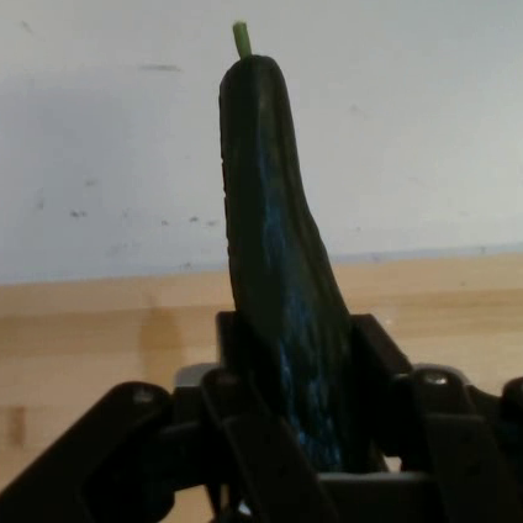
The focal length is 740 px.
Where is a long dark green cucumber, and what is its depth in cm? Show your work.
Position in the image: (286, 294)
Edges: (230, 281), (327, 256)
Span in pixels = sqrt((327 - 230)^2 + (281 - 256)^2) = 100 px
Actual span: about 2.4 cm
Depth = focal length * actual span / span in pixels = 740 * 2.4 / 100 = 17.8 cm
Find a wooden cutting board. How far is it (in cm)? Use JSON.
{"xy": [20, 357], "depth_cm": 40.6}
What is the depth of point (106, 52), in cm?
52.1
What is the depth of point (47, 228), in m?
0.456
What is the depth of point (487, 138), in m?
0.458
